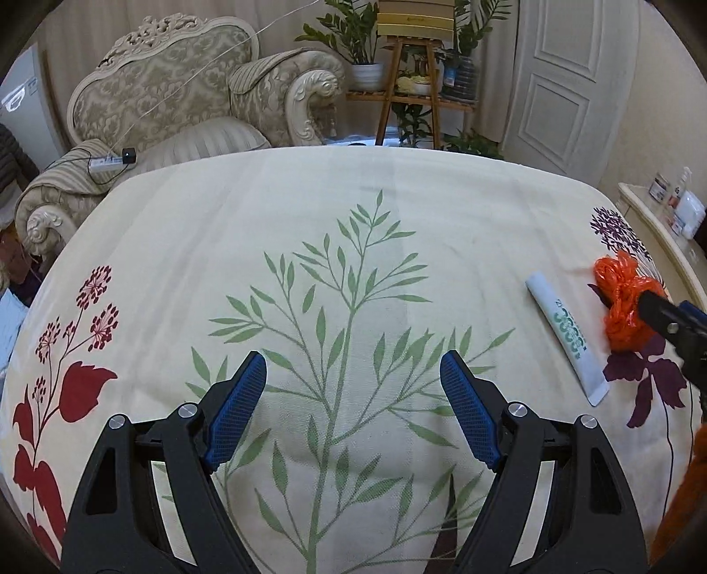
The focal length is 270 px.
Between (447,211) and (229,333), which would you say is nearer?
(229,333)

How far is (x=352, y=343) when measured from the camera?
139 millimetres

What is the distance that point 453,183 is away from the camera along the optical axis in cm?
22.9

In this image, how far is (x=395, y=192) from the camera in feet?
0.72

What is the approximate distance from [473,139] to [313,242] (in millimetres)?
1287

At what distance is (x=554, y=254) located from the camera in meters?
0.17

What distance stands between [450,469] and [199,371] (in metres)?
0.14

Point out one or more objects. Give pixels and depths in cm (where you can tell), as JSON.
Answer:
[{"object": "tube", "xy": [568, 336], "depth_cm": 12.3}, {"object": "ornate armchair", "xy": [177, 111], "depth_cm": 89.3}, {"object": "wooden plant stand", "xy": [411, 88], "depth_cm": 90.2}, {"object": "orange bag", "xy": [621, 305]}]

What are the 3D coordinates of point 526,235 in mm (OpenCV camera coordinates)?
(140, -41, 188)

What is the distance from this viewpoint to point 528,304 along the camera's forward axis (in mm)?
148

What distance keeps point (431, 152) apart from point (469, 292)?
0.619 ft

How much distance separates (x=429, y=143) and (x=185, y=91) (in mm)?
1219

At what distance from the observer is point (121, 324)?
0.471ft

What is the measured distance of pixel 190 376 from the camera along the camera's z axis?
0.12 metres

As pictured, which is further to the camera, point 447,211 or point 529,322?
point 447,211

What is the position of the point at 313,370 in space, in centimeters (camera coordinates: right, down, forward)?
(-2.1, 4.2, 12.9)

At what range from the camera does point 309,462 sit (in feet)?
0.33

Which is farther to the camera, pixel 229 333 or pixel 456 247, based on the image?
pixel 456 247
